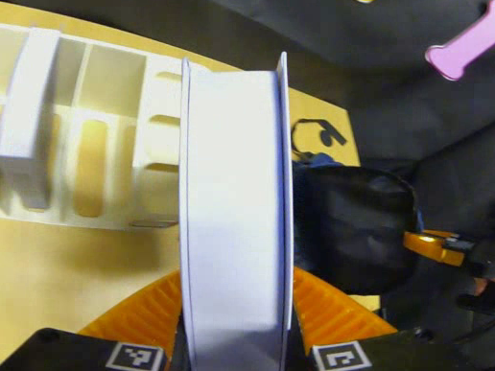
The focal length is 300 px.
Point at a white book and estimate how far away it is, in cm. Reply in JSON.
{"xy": [237, 224], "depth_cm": 10.7}
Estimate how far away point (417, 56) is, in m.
0.638
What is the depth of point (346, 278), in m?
0.445
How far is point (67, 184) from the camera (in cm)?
40.3
